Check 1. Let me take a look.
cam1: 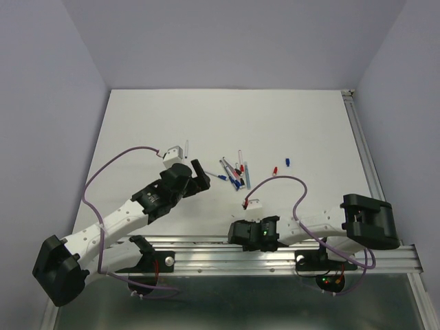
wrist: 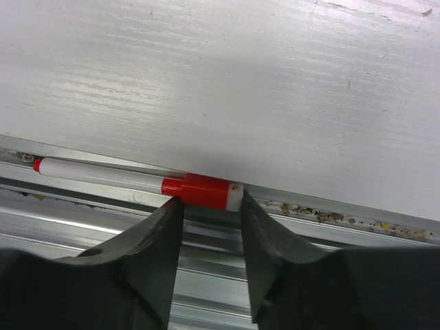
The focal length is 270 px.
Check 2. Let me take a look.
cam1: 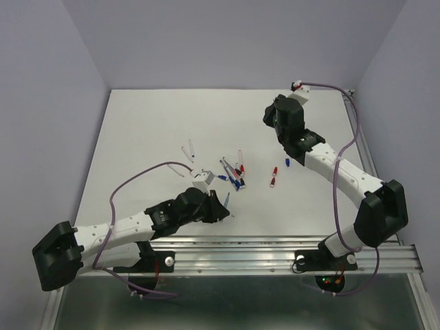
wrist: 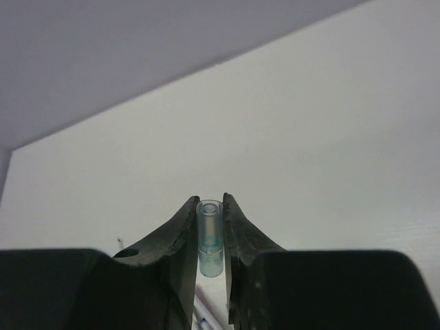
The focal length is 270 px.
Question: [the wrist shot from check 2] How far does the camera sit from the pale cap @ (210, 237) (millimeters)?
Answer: 131 mm

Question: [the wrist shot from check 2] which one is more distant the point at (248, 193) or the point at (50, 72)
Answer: The point at (50, 72)

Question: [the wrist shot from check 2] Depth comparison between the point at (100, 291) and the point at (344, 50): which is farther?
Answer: The point at (344, 50)

